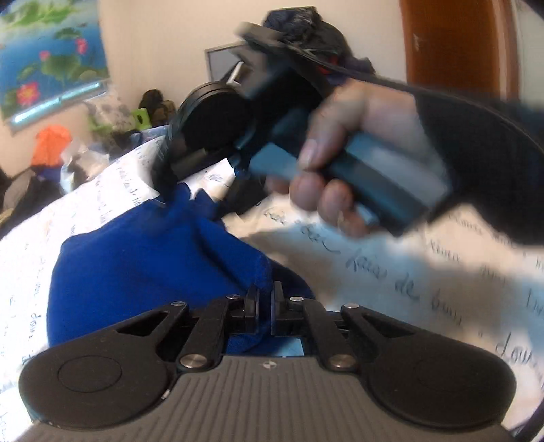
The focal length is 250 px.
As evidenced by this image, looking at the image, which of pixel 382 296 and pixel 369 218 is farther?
pixel 382 296

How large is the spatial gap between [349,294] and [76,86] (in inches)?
110.43

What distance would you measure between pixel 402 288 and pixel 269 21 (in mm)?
2055

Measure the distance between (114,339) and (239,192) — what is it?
0.186 metres

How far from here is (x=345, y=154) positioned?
136 millimetres

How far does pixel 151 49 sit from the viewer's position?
2.167m

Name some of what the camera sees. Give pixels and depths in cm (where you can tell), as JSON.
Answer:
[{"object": "flower poster", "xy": [47, 68]}, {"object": "orange bag", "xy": [51, 143]}, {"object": "white bedspread", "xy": [390, 272], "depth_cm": 20.1}, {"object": "brown door", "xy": [456, 44]}, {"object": "blue knit garment", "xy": [135, 258]}]

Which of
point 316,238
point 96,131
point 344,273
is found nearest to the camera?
point 344,273

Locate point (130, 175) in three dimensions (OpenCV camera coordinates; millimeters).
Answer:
(-326, -125, 532)

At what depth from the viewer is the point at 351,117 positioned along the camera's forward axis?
12.7cm

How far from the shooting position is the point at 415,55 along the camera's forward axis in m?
1.411

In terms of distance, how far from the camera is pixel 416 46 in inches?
53.45

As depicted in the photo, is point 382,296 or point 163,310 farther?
point 382,296

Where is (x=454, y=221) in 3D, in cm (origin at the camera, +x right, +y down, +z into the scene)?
(21.2, -0.7, 23.2)

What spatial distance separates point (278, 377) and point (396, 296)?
6.31 inches

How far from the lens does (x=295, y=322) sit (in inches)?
3.88

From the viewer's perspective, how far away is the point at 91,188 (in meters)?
0.533

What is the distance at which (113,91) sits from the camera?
1.984 metres
